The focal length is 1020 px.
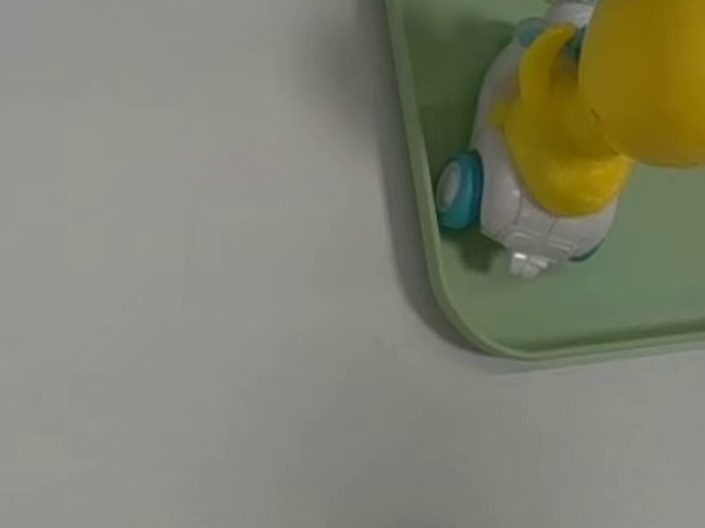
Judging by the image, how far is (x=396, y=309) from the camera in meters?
0.344

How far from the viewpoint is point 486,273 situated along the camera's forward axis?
35.7cm

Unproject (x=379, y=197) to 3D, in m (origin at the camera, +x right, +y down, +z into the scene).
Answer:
(0.008, -0.023, 0.350)

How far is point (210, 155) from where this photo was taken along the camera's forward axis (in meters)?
0.329

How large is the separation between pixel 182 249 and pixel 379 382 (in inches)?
3.07

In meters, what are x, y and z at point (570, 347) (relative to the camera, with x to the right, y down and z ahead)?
(0.075, 0.029, 0.365)

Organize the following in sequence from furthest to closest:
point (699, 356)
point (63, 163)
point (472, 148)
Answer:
point (699, 356) → point (472, 148) → point (63, 163)

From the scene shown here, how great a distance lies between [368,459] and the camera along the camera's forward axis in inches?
12.99

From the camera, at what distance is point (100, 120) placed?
1.039ft

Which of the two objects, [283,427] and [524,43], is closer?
[283,427]

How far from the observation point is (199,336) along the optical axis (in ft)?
1.036

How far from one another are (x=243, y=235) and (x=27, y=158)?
72mm

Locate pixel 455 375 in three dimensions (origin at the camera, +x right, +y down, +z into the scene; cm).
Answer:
(3.4, 3.8, 34.8)

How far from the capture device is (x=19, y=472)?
0.287 metres

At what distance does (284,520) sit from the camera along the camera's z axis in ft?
1.034

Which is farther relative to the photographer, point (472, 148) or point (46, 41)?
point (472, 148)

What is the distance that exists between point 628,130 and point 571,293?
101 millimetres

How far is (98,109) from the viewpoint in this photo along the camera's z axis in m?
0.317

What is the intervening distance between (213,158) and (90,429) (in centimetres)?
9.5

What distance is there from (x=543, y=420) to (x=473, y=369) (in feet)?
0.102

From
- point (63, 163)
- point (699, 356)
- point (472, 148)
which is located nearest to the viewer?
point (63, 163)

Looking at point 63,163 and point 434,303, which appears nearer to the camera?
point 63,163

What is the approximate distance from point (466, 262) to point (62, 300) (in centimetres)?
13.8
